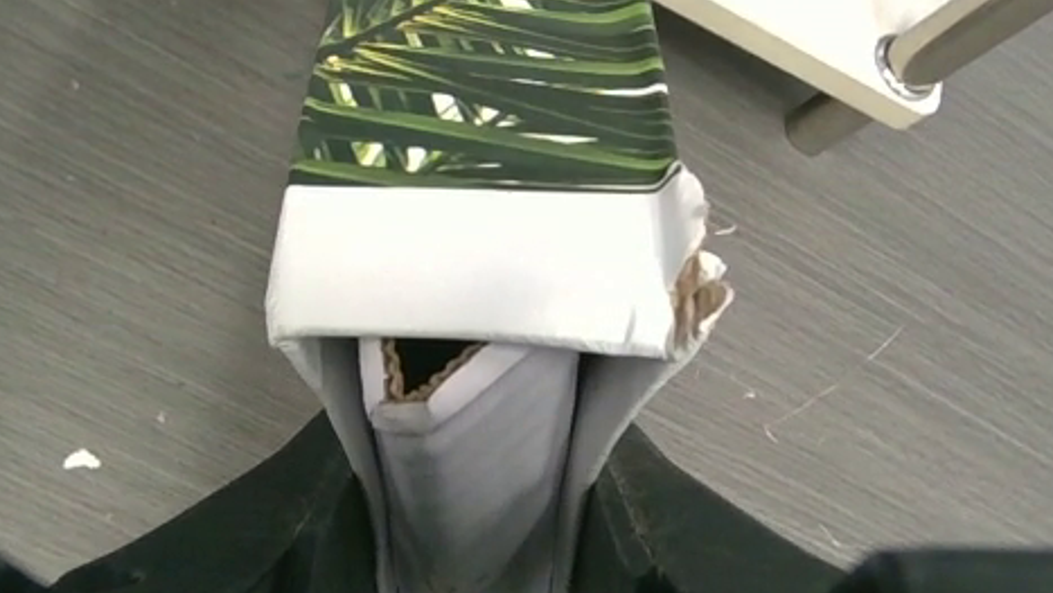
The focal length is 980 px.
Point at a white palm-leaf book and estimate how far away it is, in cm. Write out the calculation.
Position in the image: (494, 294)
Opposite edges: (266, 312), (705, 207)
Apparent size = sqrt((705 - 266)**2 + (312 - 207)**2) = 451 px
Actual size ~ 4.3 cm
Distance from the camera = focal length * actual size / apparent size = 980 * 4.3 / 451 = 9.3 cm
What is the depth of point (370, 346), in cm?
9.1
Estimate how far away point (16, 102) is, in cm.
33.2
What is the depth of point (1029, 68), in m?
0.534
